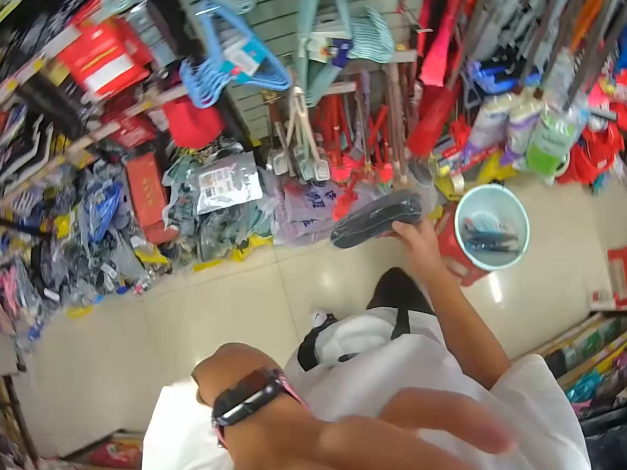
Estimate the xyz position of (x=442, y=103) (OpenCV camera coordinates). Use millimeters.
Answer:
(407, -421, 912)

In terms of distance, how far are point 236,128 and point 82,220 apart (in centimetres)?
80.8

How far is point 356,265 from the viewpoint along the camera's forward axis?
1.640 meters

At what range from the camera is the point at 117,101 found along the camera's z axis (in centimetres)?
80.3

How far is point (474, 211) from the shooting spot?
117.8 cm

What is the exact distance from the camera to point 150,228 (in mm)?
1126

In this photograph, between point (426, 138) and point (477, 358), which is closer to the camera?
point (477, 358)

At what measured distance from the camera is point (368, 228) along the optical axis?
489 mm

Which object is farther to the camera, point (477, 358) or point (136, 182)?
point (136, 182)

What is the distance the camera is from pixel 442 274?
46.4 centimetres

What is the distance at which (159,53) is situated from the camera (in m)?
0.670

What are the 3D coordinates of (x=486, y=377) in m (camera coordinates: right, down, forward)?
(0.228, 0.191, 0.355)

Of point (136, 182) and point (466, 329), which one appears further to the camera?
point (136, 182)

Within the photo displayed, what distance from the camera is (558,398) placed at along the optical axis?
0.221 metres

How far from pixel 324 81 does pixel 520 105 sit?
0.680m

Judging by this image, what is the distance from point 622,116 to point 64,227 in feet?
10.209

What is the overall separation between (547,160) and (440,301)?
37.88 inches

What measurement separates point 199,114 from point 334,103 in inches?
15.64

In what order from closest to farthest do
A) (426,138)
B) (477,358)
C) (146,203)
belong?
(477,358) → (426,138) → (146,203)

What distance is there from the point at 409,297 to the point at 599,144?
52.76 inches

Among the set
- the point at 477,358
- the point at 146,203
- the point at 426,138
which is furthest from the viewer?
the point at 146,203

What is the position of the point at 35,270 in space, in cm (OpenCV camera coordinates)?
(-149.5, 18.2, 124.7)

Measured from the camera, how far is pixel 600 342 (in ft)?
3.612
